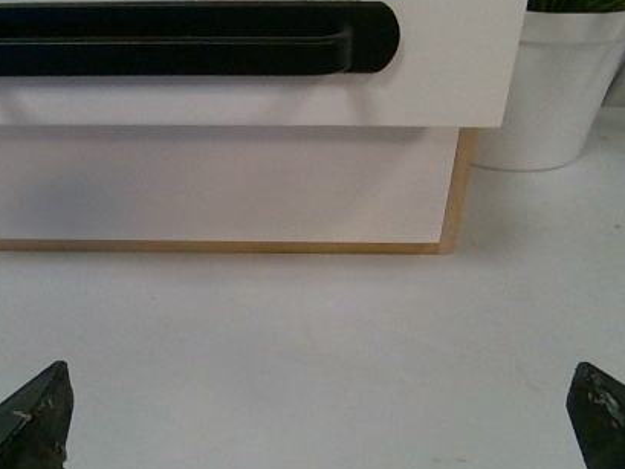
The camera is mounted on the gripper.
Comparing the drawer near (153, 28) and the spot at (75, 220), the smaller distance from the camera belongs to the drawer near (153, 28).
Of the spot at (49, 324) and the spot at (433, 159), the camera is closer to the spot at (49, 324).
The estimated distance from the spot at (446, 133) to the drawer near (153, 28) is 19.2 centimetres.
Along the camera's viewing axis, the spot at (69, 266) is 37.8 centimetres out.
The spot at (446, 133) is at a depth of 37.2 centimetres.
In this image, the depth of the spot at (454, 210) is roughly 40.1 centimetres.
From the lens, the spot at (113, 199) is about 37.1 centimetres away.
